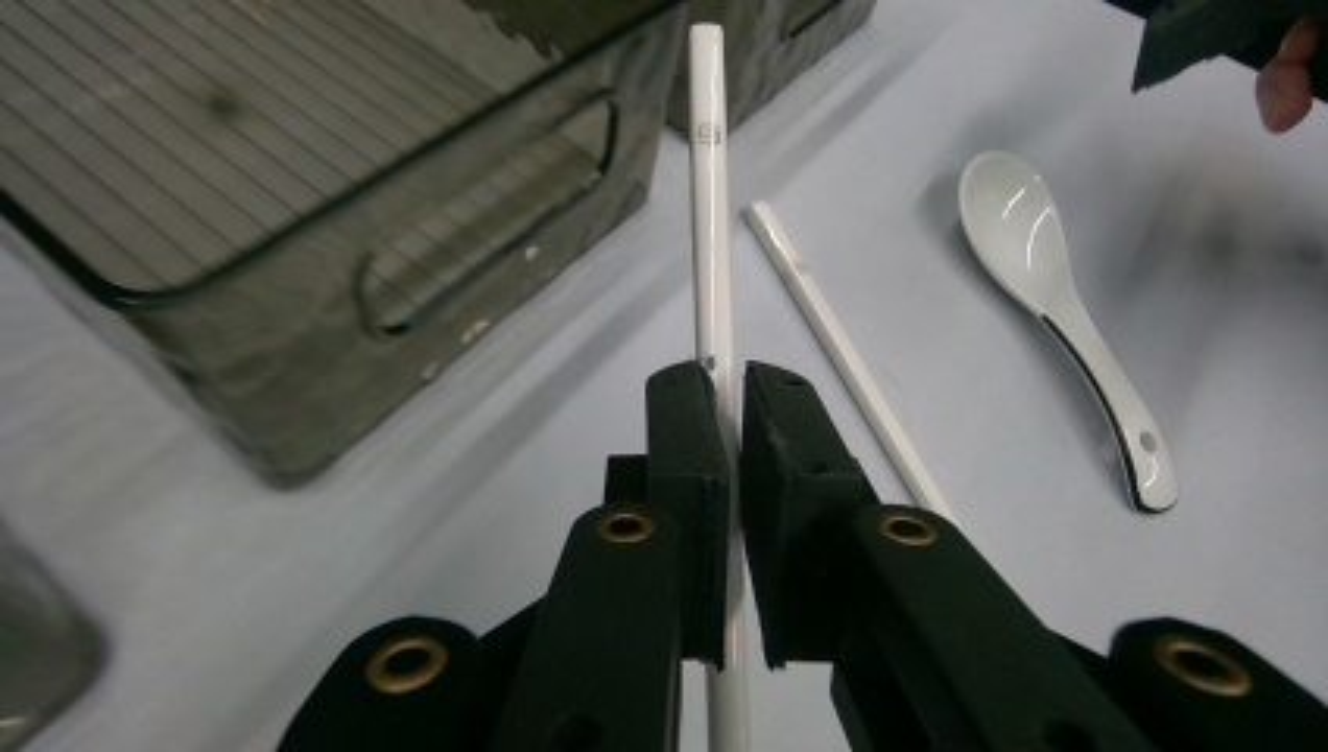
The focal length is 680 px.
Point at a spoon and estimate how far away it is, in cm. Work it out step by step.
Location: (1006, 208)
Edges: (980, 159), (1155, 509)
Span in pixels = √((1155 - 980)² + (509 - 159)²) = 391 px
Actual span ≈ 13.3 cm
Distance = focal length × actual span / span in pixels = 680 × 13.3 / 391 = 23.1 cm
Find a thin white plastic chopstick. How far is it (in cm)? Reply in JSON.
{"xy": [762, 224], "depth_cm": 24.0}
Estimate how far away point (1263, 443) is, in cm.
22.9
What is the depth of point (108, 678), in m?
0.141
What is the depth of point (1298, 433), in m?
0.234
